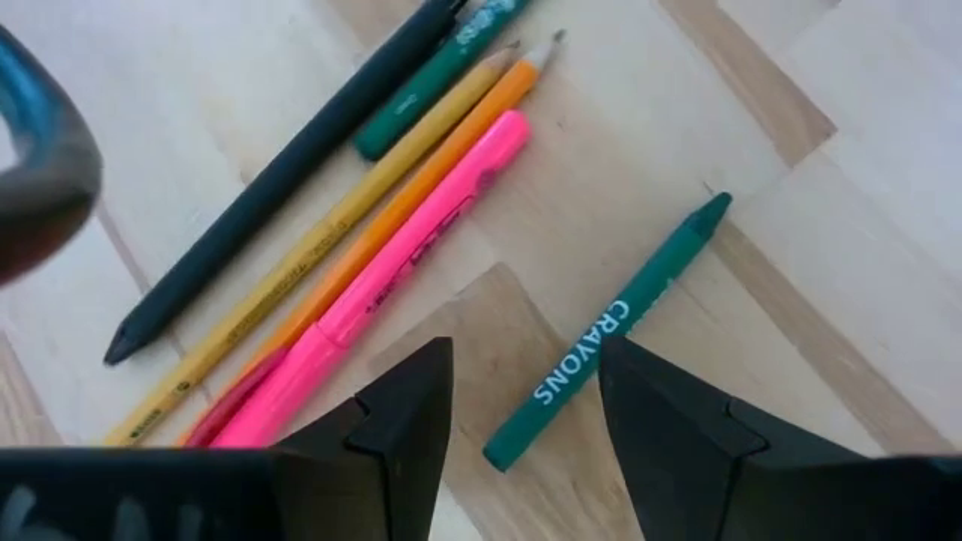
Prompt: Viewing this photo the right way up, on which side of the black pen near (277,184) does the green crayon near (583,350) appear: right or left?
Response: right

Prompt: Which image direction, left or right, takes a centred tool away from the black pen near (277,184)?
Response: right

